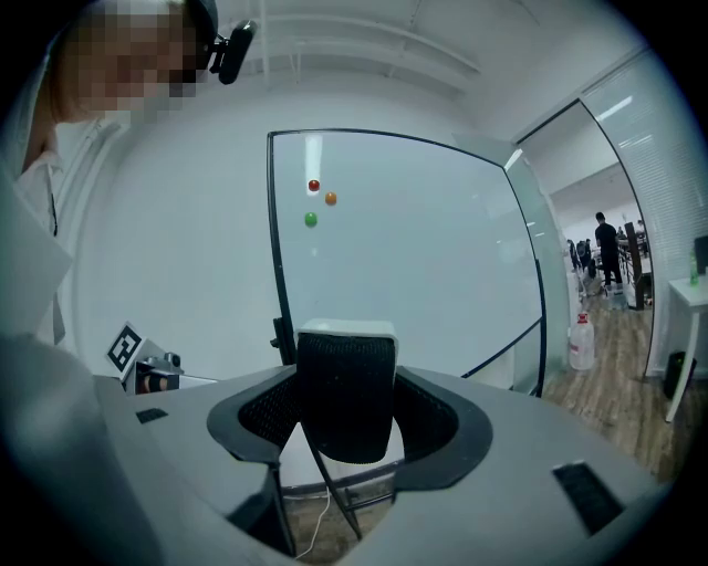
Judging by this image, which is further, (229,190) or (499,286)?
(499,286)

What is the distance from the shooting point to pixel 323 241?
1.314ft

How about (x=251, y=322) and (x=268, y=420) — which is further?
(x=251, y=322)

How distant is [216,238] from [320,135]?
447 mm

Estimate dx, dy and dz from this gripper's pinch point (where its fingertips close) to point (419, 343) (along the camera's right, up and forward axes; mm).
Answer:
(193, -115, 320)

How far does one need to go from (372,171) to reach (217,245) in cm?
48.2

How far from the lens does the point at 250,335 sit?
1.140 feet

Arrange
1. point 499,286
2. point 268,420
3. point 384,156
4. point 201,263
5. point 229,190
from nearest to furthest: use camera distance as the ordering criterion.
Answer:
point 268,420, point 201,263, point 229,190, point 384,156, point 499,286

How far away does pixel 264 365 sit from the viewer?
34.7 cm

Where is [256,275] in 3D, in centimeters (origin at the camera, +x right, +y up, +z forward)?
(-22.8, 1.6, 36.3)

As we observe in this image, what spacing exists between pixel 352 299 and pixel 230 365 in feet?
1.132

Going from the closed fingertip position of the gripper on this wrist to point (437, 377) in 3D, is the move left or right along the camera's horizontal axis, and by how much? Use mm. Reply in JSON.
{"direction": "right", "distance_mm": 53}

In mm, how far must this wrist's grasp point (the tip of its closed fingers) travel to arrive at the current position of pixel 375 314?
310

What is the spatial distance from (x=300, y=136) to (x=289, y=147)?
6.3 cm

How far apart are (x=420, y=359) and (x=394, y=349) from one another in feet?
1.359

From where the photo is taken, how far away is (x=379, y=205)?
1.462ft

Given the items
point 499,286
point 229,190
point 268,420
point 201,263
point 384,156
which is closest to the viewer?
point 268,420

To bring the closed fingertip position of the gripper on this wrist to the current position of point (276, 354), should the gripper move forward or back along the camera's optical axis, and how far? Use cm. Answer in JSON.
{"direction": "forward", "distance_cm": 24.8}

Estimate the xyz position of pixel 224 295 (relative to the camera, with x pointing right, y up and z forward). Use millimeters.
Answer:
(-308, -32, 342)

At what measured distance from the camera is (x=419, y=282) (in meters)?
0.445

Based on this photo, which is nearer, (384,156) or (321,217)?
(321,217)

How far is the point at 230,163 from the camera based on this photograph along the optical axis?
1.885ft

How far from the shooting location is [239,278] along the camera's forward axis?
0.354 m

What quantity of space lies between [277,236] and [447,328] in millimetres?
536

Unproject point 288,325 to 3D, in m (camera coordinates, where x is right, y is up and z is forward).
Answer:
(-0.146, -0.098, 0.360)

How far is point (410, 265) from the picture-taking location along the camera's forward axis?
44.4cm

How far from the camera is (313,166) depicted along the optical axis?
41.6 centimetres
